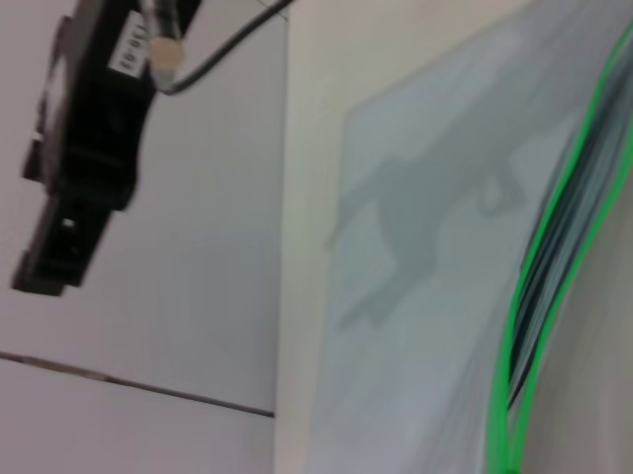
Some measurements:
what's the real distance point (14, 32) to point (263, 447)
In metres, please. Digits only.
0.314

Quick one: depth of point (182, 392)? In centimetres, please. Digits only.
38.1

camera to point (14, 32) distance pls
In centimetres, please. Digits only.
38.7

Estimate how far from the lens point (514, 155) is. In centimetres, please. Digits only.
27.7

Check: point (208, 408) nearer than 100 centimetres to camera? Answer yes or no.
Yes.

